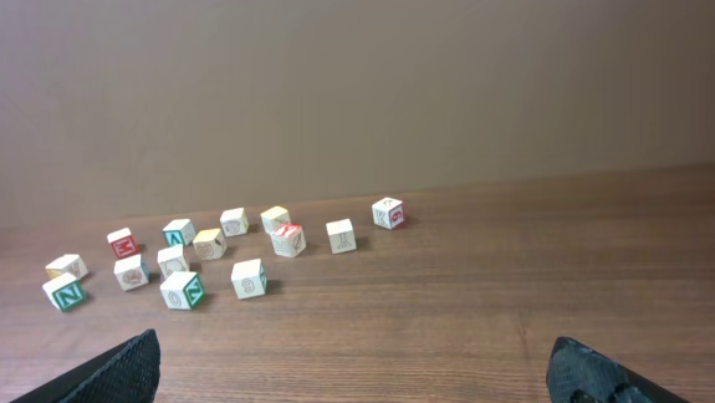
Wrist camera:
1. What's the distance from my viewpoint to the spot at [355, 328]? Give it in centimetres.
~36.7 centimetres.
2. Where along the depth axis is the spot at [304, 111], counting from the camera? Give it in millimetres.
~599 millimetres.
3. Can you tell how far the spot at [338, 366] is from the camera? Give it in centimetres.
~33.0 centimetres.
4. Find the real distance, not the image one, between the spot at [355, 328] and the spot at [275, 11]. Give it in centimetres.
~42.4 centimetres.
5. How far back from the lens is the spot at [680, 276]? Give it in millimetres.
~360 millimetres.
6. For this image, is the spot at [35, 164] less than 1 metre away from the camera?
Yes.
